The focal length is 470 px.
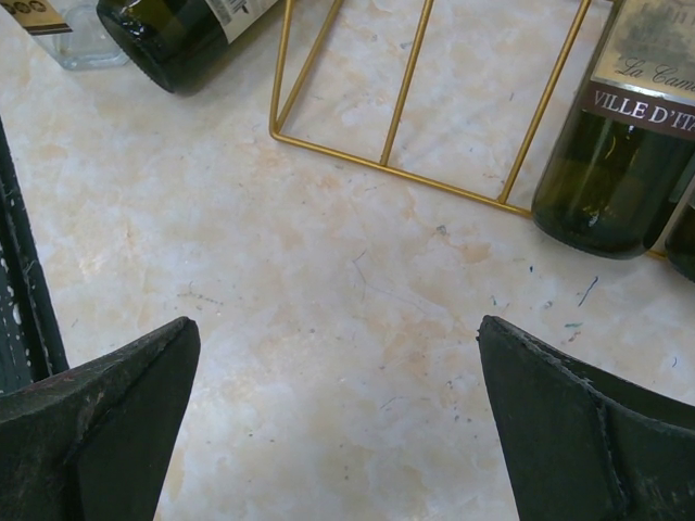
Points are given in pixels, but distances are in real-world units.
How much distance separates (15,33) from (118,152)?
15.4 cm

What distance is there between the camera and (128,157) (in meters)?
0.35

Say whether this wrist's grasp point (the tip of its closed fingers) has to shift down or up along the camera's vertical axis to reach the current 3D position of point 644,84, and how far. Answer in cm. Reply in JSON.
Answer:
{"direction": "up", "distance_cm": 10.7}

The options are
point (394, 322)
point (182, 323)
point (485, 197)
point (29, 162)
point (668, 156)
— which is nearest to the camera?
point (182, 323)

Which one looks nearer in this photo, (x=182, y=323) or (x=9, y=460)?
(x=9, y=460)

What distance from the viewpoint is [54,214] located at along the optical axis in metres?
0.34

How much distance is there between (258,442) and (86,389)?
8.65 inches

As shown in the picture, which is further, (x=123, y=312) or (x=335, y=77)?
(x=335, y=77)

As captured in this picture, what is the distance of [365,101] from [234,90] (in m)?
0.10

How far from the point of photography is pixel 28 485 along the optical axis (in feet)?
0.23

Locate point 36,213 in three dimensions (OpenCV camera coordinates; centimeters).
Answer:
(-22.6, -3.4, 34.1)

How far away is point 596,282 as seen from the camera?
0.31m

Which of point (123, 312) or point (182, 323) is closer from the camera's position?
point (182, 323)

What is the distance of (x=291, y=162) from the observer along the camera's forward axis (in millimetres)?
342

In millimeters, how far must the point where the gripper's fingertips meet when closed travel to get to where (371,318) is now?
160

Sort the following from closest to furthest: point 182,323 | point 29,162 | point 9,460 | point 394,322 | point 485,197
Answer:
point 9,460, point 182,323, point 394,322, point 485,197, point 29,162

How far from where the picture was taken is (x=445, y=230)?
12.64 inches

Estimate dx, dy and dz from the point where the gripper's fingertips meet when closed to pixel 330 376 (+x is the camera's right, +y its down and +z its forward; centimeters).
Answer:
(-0.8, 5.2, 14.9)

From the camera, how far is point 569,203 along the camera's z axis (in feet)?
0.87

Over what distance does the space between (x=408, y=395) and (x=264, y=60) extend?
10.75 inches

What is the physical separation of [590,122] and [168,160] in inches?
11.00

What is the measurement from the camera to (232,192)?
337 mm

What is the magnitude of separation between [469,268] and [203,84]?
0.805 ft

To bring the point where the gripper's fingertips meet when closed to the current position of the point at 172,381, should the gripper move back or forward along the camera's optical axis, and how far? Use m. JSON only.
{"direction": "back", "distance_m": 0.024}

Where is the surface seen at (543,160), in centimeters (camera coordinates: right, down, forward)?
(14.0, -7.2, 33.3)

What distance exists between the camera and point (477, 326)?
0.30 meters

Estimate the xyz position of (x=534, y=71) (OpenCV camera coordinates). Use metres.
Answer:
(0.142, -0.144, 0.354)
